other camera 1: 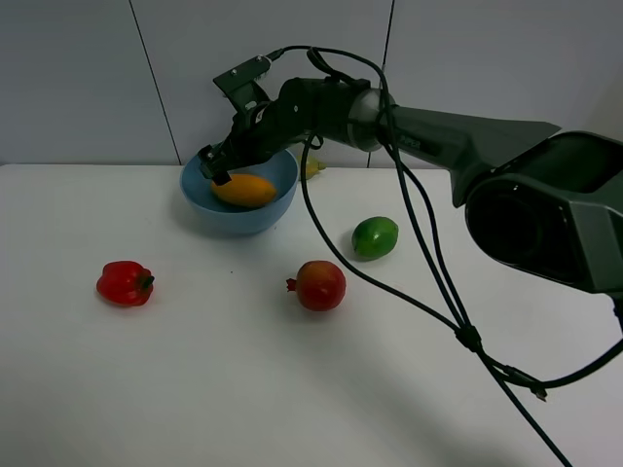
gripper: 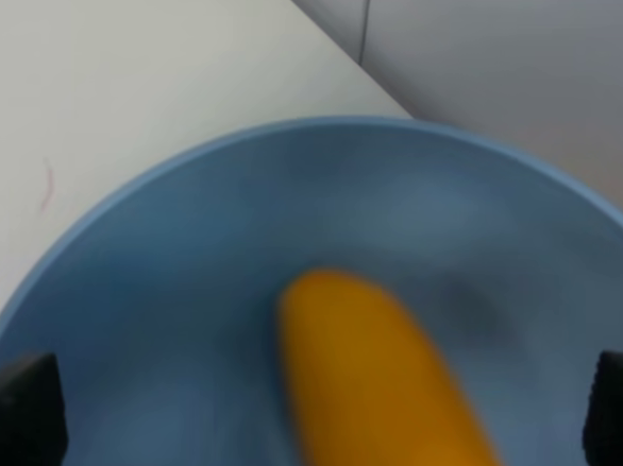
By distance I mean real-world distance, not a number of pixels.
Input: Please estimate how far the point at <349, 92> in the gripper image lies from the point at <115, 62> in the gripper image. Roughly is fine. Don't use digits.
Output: twelve centimetres
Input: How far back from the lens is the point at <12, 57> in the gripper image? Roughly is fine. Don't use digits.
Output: thirty-five centimetres
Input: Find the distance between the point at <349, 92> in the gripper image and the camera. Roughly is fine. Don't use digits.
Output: thirty-four centimetres
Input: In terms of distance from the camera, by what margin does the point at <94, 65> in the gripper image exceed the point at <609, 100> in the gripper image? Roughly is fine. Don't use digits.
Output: eight centimetres
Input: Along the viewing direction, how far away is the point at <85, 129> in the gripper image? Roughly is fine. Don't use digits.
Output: thirty-two centimetres
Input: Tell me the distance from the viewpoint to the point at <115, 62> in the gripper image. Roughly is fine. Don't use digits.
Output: thirty-four centimetres
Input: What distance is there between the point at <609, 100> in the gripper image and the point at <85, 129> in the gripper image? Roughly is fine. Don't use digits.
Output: twenty-four centimetres
